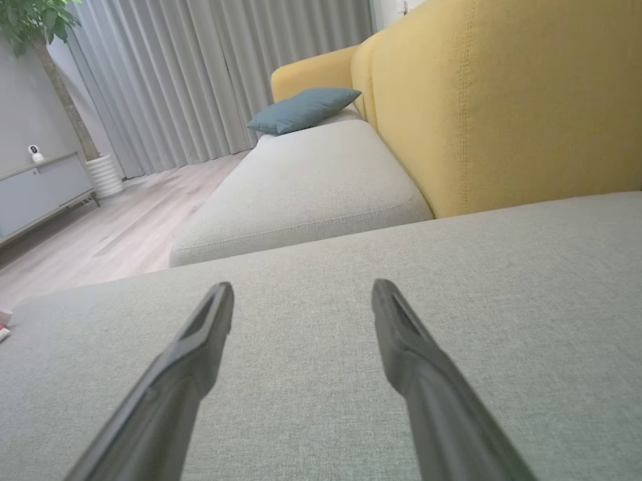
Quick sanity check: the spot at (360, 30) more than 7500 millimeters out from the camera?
Nope.

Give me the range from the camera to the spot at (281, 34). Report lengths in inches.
The spot at (281, 34) sits about 134.6 inches away.

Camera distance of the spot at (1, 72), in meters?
Its depth is about 2.590 meters.

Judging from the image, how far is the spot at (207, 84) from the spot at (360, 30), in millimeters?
Looks like 1603 millimeters.

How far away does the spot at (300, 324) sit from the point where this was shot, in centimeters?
Estimated at 31.6 centimeters.

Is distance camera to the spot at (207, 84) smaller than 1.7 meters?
Nope.

